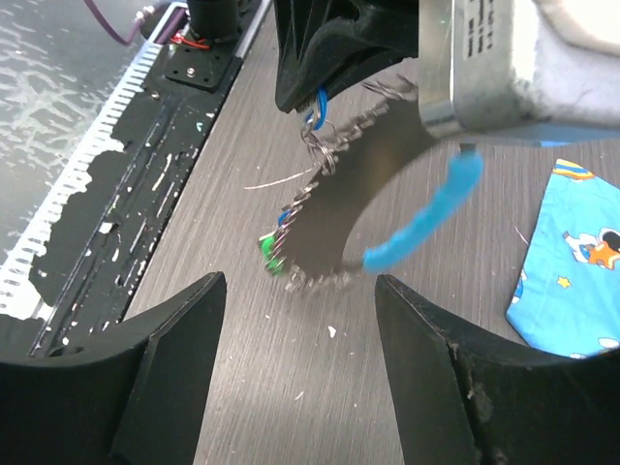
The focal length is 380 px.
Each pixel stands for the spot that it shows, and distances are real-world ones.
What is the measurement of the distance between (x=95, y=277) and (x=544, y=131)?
1.286 feet

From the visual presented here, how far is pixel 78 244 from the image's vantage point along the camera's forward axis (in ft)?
1.239

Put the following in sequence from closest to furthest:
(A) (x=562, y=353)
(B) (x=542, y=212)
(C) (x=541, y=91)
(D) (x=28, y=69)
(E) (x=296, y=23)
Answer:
(C) (x=541, y=91)
(E) (x=296, y=23)
(A) (x=562, y=353)
(B) (x=542, y=212)
(D) (x=28, y=69)

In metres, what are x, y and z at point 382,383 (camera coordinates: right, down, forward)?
(0.071, 0.134, 0.348)

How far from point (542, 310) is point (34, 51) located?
65.7cm

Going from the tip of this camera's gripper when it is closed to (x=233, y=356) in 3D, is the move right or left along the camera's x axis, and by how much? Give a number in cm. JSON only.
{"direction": "left", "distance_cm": 6.3}

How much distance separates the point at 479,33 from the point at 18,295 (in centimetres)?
42.5

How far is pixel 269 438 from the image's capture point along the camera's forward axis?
323mm

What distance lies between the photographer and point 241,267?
0.383 m

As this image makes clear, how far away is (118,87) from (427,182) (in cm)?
39.0

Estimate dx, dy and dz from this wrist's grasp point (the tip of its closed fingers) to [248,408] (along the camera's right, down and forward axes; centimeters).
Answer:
(-4.7, 13.2, 18.2)

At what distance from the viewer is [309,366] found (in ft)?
1.145

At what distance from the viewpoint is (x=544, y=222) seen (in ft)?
1.386

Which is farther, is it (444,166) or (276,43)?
(276,43)

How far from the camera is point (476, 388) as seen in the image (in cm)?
6.4

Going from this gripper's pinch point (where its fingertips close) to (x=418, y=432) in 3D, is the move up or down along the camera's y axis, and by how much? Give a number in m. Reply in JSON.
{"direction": "down", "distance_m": 0.032}

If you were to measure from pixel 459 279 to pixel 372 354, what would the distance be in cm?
12.4

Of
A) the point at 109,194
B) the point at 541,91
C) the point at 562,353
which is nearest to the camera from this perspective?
the point at 541,91

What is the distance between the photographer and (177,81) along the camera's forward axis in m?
0.470

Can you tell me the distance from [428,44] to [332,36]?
0.199 feet

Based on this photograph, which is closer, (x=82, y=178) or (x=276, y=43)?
(x=82, y=178)

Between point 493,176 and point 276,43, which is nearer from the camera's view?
point 493,176

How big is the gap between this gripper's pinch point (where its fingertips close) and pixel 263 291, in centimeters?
23.1

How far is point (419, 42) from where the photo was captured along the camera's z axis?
0.251 feet

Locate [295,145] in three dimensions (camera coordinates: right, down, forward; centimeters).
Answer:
(-1.0, -10.7, 44.8)

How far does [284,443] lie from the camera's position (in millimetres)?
322

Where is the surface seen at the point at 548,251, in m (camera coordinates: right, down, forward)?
(0.262, 0.016, 0.405)
